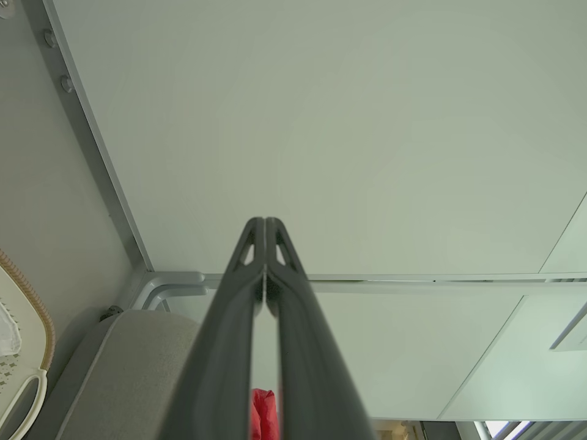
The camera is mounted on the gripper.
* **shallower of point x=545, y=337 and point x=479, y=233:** point x=479, y=233
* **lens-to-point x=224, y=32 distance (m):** 0.577
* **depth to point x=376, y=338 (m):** 1.038
